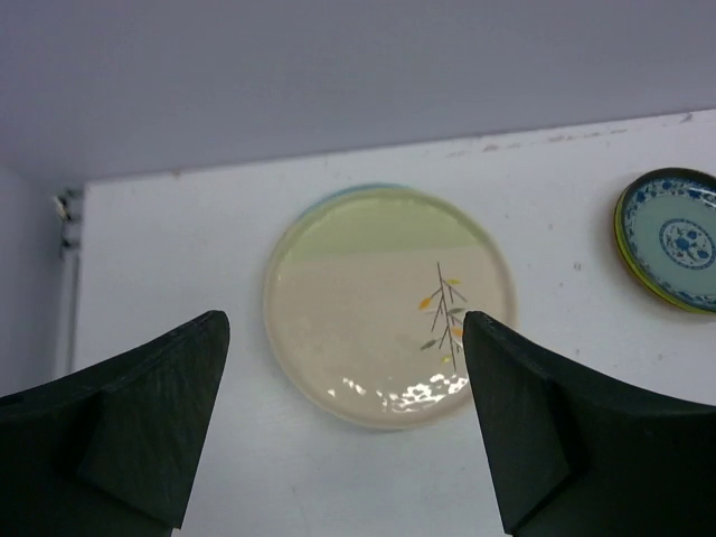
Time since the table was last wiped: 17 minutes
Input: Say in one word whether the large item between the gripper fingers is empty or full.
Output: Empty
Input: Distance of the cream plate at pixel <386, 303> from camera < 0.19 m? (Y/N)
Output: N.
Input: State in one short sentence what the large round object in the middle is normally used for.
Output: It is normally used for serving or eating food.
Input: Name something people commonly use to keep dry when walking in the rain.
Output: An umbrella
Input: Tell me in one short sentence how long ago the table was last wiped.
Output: The table was last wiped 17 minutes ago.
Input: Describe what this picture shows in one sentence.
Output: A black two-fingered gripper is above a white surface holding a large cream and pale green plate with a leafy branch design, with smaller patterned plates stacked at the right.
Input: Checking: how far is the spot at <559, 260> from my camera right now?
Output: 0.426 m.
